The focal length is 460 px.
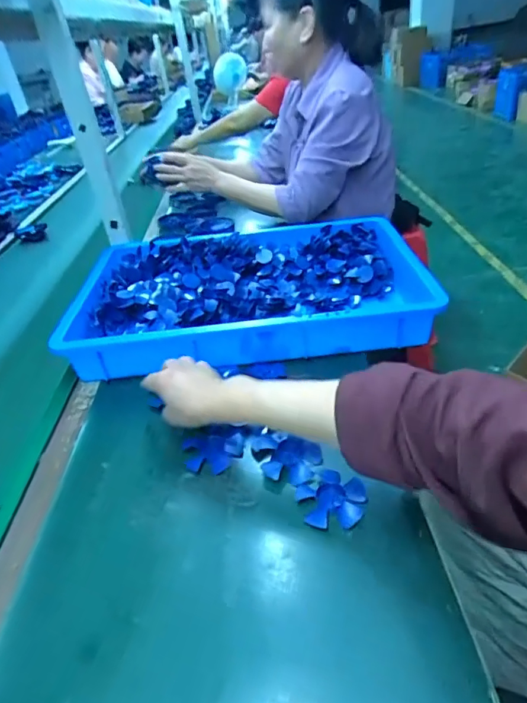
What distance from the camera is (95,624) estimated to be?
1.318ft

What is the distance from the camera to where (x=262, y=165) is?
137.9cm

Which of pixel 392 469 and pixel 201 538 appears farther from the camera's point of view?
pixel 201 538

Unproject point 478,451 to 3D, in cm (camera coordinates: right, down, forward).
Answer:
(14.5, 6.7, 31.2)

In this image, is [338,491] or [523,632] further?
[523,632]

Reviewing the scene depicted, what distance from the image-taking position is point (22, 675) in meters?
0.376

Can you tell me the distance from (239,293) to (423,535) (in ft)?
1.607

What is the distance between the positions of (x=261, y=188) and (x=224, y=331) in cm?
62.0

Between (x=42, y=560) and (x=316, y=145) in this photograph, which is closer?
(x=42, y=560)

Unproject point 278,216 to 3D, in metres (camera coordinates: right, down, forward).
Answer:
(0.039, -0.344, 1.180)

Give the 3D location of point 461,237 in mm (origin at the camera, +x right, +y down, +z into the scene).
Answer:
(1121, -645, 2616)

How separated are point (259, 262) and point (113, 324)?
285 millimetres

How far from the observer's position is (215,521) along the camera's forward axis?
481 millimetres

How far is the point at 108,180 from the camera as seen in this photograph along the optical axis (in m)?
0.840

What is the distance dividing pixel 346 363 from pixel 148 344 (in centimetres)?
28.9

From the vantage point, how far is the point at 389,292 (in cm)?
81.0

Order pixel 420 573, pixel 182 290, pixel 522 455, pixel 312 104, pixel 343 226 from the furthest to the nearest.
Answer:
1. pixel 312 104
2. pixel 343 226
3. pixel 182 290
4. pixel 420 573
5. pixel 522 455

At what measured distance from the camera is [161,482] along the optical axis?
21.13 inches

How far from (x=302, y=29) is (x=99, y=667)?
3.860 ft

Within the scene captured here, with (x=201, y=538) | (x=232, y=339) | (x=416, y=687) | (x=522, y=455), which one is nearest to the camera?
(x=522, y=455)

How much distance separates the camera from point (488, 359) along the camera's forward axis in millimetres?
1791

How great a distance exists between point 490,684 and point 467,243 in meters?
2.482

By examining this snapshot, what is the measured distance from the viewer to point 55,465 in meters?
0.570
